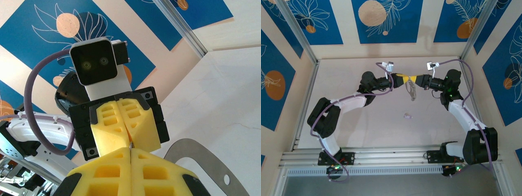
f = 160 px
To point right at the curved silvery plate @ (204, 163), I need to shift 0.189 meters to the right and 0.263 meters down.
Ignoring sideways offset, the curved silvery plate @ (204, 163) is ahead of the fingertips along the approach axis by 0.224 meters.
